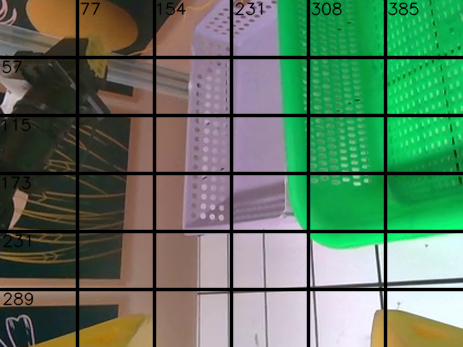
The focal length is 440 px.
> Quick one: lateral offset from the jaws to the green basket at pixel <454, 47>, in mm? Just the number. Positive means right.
+176
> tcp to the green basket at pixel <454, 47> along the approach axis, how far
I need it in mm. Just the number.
331
